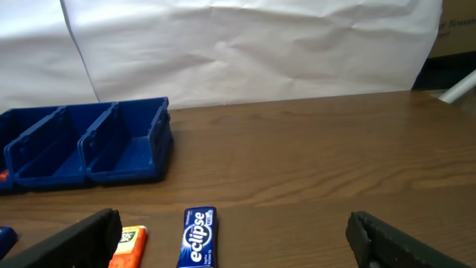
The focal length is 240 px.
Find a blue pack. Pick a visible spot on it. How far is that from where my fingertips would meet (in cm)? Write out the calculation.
Where the fingertips would meet: at (237, 211), depth ≈ 9.9 cm
Blue pack: at (201, 226), depth ≈ 26.3 cm
Forward = object depth − fingertip depth = 26.3 − 9.9 = 16.4 cm
Right of the fingertips ≈ -3.8 cm
Down from the fingertips ≈ 6.7 cm
Distance = √(forward² + right² + down²) = √(16.4² + (-3.8)² + 6.7²) = 18.1 cm
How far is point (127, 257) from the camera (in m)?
0.25
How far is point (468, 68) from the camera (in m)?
0.66
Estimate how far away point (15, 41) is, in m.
0.50
